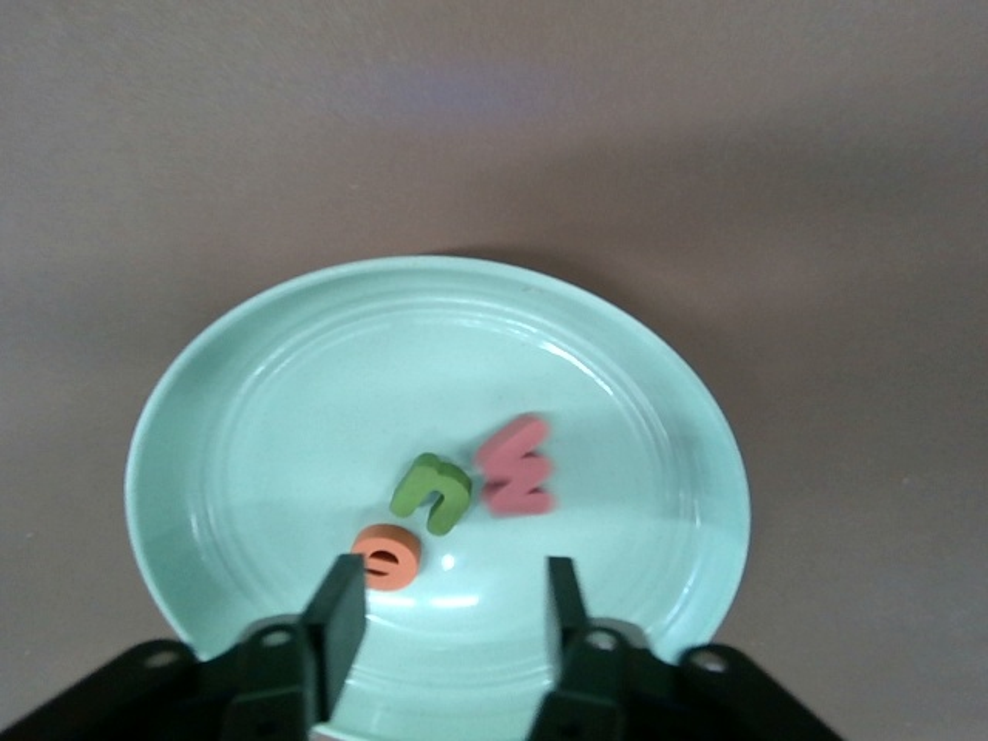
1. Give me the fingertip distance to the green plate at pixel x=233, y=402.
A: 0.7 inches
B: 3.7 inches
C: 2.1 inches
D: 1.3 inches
B
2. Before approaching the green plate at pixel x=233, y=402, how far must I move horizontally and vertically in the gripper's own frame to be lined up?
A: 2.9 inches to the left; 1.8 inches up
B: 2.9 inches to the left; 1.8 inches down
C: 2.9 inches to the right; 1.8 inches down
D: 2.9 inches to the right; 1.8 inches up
A
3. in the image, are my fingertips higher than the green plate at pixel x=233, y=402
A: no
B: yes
A
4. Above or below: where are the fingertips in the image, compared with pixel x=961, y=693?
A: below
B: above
B
